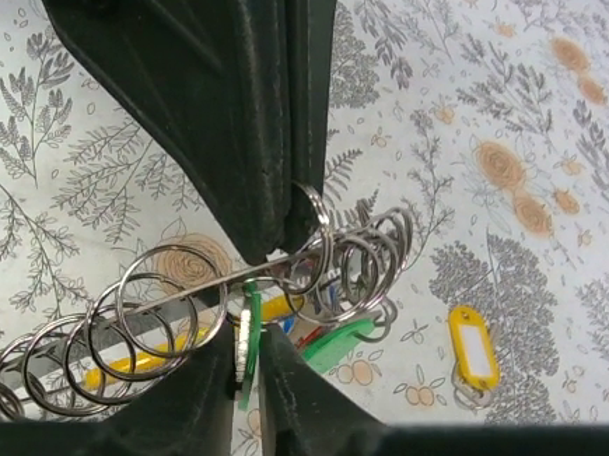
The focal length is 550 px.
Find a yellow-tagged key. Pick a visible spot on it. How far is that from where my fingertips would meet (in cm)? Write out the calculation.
Where the fingertips would meet: at (246, 335), depth ≈ 14.9 cm
Yellow-tagged key: at (478, 368), depth ≈ 28.9 cm
Ahead = object depth − fingertip depth = 28.9 − 14.9 = 14.0 cm
Right of the fingertips ≈ 12.2 cm
Down from the fingertips ≈ 3.5 cm
Distance = √(ahead² + right² + down²) = √(14.0² + 12.2² + 3.5²) = 18.9 cm
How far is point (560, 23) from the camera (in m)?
0.489
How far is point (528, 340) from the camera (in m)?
0.314
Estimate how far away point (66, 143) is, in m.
0.279
